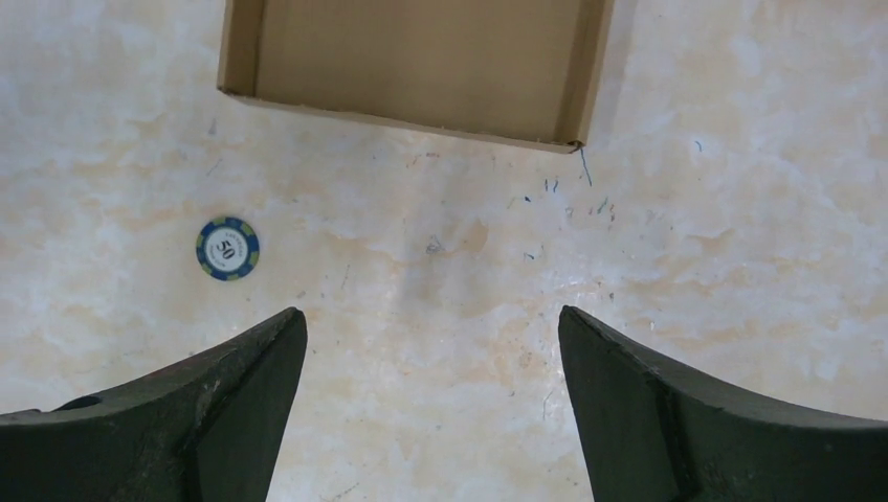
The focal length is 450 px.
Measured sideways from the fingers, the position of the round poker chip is 0.131 m left.
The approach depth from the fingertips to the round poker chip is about 0.108 m.
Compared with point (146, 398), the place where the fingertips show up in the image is higher.
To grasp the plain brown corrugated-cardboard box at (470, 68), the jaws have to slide right.
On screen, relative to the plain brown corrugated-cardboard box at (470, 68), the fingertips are lower.
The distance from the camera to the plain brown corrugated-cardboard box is 0.266 m.
